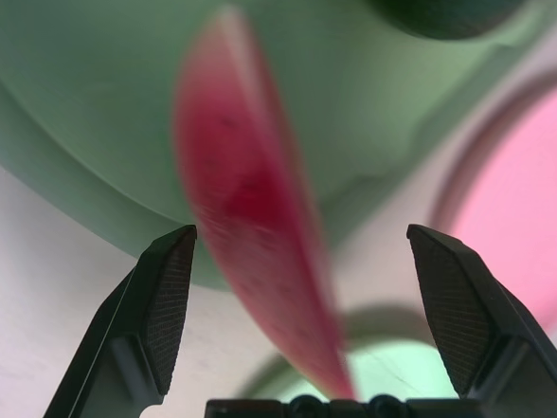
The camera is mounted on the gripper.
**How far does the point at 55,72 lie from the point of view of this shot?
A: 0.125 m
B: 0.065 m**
A: 0.125 m

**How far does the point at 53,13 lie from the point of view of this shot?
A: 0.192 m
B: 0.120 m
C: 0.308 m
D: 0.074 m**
B: 0.120 m

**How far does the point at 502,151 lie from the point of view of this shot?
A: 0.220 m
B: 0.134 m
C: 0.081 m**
A: 0.220 m

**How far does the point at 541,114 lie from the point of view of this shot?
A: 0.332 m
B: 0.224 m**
B: 0.224 m

